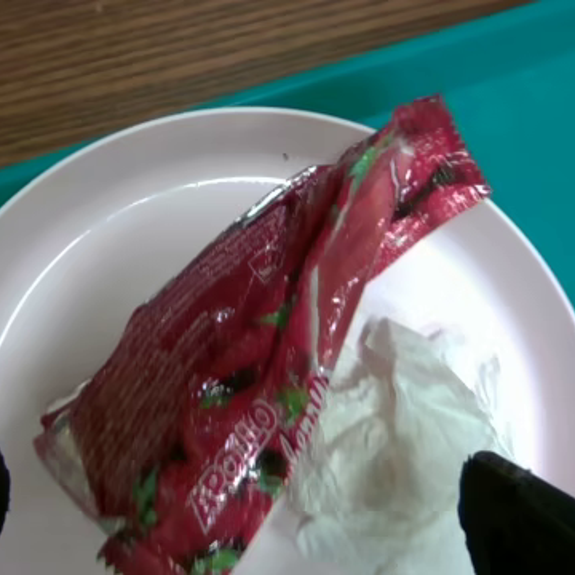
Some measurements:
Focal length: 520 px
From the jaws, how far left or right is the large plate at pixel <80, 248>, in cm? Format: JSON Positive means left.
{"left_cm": 4.4}
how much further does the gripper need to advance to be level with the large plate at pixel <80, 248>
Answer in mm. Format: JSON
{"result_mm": 68}
